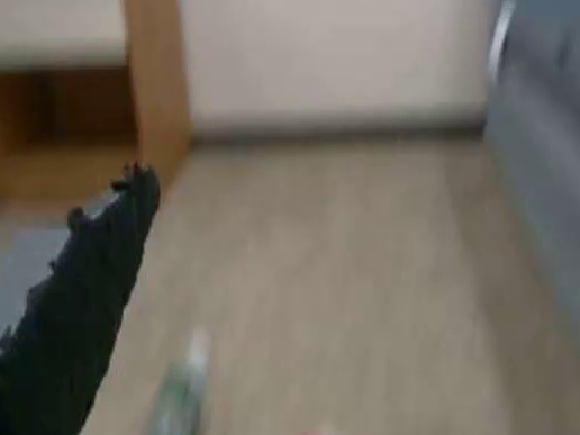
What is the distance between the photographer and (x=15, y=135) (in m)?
1.398

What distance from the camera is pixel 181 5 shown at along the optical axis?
1.487 m

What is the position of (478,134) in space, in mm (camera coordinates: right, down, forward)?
(525, -174, 1476)

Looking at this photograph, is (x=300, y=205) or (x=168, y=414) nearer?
(x=168, y=414)

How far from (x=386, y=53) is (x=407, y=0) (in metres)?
0.117

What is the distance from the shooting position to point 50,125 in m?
1.571

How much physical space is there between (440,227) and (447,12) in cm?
52.2

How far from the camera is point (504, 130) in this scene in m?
1.128

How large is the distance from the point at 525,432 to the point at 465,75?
92.3cm

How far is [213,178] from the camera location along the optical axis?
4.636ft

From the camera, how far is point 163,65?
1.370 m

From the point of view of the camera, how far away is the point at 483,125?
1456mm

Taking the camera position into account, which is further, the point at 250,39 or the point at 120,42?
the point at 250,39

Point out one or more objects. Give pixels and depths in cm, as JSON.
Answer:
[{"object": "bottle", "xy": [177, 414], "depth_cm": 68.1}]

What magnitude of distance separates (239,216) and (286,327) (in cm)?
37.2

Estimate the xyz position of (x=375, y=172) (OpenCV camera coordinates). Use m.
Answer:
(0.218, -0.086, 1.358)

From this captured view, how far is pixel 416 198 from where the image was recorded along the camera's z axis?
1.224 m

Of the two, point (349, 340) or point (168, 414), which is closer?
point (168, 414)
